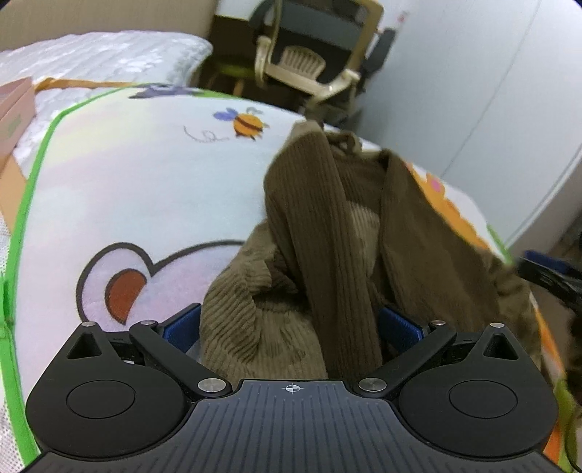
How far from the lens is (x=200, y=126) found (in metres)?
0.29

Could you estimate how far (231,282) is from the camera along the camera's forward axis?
0.15 m

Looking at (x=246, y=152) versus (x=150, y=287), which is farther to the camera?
(x=246, y=152)

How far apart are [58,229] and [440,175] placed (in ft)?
3.72

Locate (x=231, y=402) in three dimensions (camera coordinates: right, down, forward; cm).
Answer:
(-1.4, 3.7, 5.4)

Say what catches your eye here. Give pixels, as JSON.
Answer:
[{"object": "pink box", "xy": [14, 120]}]

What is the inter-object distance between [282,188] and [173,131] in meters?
0.17

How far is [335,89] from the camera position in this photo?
0.99 meters

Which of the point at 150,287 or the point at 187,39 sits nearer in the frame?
the point at 150,287

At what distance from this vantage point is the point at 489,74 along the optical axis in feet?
2.16

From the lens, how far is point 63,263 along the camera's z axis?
0.14m

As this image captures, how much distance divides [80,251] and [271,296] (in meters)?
0.14

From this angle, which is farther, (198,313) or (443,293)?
(443,293)

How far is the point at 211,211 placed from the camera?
21.8 cm

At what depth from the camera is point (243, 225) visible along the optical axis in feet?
0.72

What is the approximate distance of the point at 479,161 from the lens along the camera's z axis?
2.516ft

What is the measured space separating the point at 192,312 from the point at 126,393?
0.246 ft

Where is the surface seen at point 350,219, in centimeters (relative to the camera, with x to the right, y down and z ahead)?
(3.4, -1.2, 15.3)
